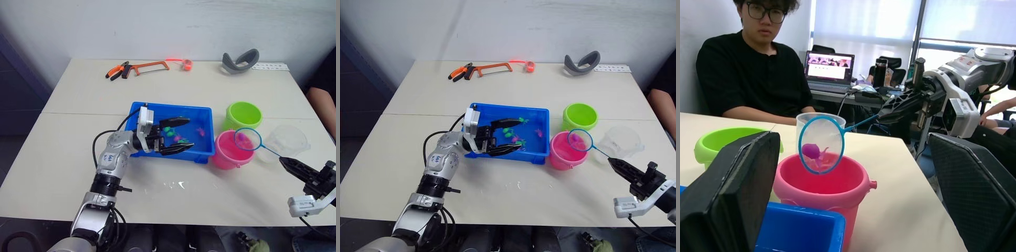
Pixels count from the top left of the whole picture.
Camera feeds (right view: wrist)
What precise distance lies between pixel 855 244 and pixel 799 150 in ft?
0.49

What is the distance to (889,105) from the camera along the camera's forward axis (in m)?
0.35

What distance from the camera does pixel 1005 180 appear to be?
6.4 cm

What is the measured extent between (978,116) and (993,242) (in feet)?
0.91

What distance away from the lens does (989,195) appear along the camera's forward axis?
6.5cm

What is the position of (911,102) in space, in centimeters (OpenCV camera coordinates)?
(9.5, -3.6, 34.8)

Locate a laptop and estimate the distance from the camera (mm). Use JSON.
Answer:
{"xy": [827, 68], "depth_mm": 1470}

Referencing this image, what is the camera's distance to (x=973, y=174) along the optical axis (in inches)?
2.77

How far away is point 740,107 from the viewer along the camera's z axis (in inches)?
34.61

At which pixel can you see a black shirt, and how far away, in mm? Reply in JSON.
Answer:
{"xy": [749, 75], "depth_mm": 929}

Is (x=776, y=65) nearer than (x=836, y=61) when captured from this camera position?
Yes

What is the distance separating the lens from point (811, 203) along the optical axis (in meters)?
0.24

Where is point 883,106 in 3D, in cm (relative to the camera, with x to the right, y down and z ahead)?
(5.4, -3.0, 35.2)

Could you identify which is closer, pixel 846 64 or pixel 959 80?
pixel 959 80

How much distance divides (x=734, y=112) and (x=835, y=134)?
2.251ft

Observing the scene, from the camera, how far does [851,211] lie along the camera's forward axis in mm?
271

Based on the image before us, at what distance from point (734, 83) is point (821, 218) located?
82.7 centimetres

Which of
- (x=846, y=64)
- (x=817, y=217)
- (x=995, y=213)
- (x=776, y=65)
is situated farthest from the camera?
(x=846, y=64)

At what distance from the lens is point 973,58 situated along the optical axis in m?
0.39
